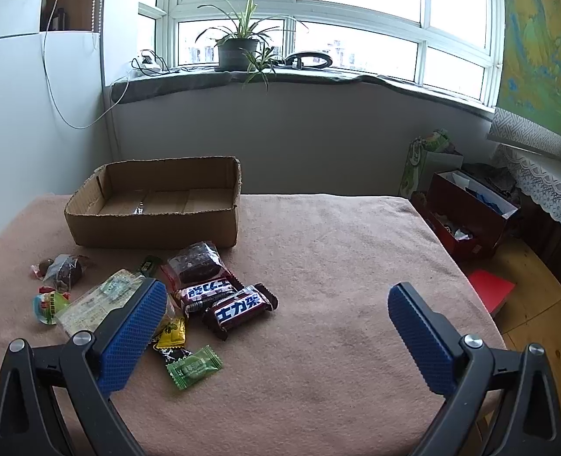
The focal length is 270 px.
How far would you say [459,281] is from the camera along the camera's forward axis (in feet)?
0.994

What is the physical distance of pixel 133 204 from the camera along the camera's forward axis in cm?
41.6

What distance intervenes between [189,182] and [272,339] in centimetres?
32.2

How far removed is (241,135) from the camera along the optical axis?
83.0 cm

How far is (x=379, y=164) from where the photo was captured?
0.935 m

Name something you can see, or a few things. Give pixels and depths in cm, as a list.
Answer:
- dark cake pack [197,264]: 27.9 cm
- potted plant [238,45]: 70.1 cm
- red box [469,219]: 68.3 cm
- green candy [195,367]: 20.4 cm
- pink-brown cloth [338,279]: 31.7 cm

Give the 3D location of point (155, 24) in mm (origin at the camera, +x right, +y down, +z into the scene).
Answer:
(-706, -1131, 1058)

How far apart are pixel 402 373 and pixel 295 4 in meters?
1.657

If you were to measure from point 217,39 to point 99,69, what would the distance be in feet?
1.375

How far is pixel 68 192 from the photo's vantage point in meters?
0.582

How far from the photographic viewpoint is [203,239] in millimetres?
335

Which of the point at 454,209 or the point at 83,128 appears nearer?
the point at 83,128

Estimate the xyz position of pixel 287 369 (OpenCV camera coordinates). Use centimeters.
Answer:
(0.7, 12.8, 21.8)

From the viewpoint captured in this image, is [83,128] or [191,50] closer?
[83,128]

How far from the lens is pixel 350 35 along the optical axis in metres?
1.271

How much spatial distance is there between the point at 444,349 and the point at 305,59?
4.659ft

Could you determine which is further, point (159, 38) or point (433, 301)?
point (159, 38)

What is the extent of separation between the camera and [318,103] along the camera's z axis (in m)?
0.789
